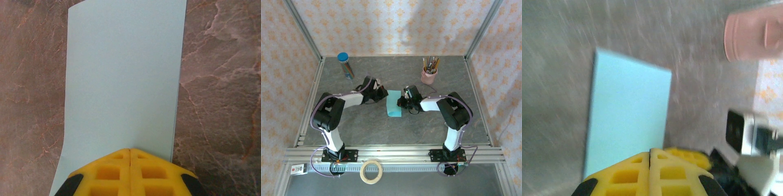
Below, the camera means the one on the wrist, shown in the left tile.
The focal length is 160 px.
Q1. Where do I need to move, side to side and up and down, to be pointing at the light turquoise paper sheet at column 122, row 81?
A1. 0.6 cm to the left, 4.0 cm up

